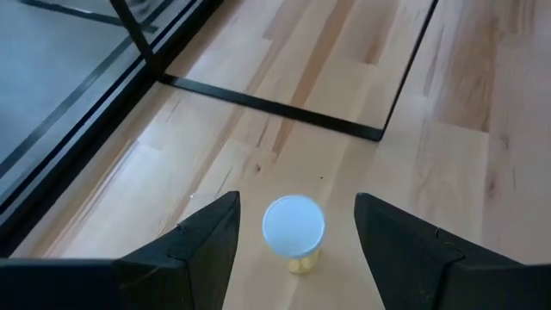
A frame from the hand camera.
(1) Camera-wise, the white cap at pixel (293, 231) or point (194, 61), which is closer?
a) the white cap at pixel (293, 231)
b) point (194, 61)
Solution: a)
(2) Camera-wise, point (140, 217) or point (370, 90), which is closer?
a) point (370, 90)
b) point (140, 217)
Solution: b)
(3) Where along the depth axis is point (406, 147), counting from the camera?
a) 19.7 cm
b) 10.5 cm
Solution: a)
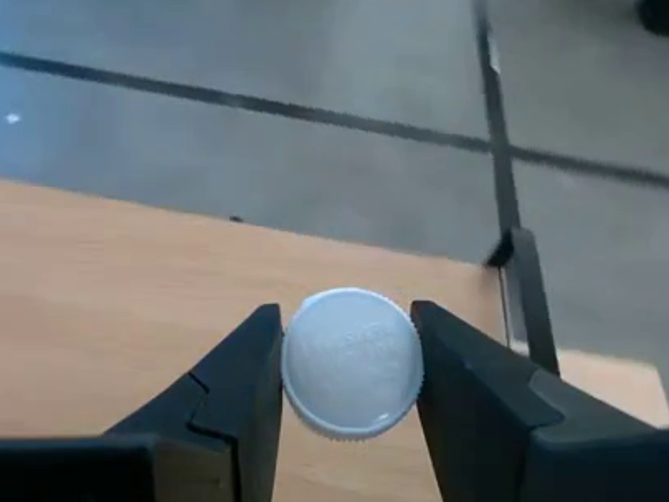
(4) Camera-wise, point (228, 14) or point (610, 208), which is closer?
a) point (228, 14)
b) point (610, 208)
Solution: b)
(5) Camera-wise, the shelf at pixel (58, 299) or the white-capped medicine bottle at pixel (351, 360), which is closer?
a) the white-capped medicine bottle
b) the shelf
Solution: a)
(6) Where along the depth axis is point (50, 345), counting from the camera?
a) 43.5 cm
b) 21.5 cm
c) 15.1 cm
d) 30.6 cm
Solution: b)
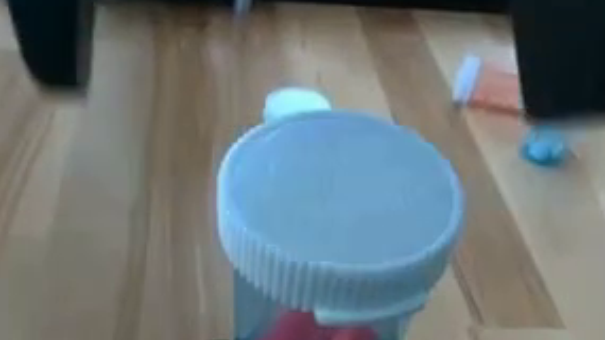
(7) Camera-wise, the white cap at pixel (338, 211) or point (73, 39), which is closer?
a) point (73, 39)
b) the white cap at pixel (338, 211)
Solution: b)
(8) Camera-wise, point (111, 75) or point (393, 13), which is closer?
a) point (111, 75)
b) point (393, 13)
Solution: a)
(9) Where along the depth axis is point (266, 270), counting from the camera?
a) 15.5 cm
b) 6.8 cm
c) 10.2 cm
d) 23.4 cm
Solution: b)
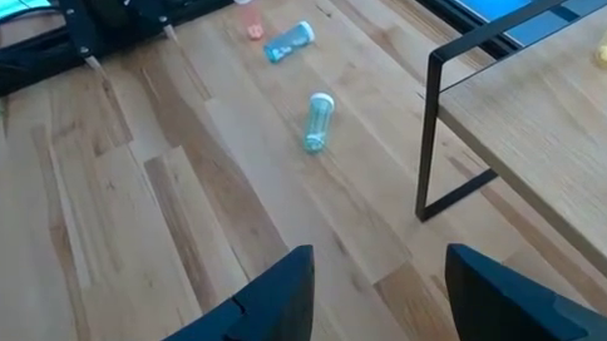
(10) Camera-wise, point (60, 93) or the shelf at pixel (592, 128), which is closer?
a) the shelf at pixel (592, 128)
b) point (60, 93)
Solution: a)
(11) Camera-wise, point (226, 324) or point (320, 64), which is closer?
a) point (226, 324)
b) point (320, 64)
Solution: a)
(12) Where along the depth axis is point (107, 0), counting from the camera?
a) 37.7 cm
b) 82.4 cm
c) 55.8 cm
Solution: c)
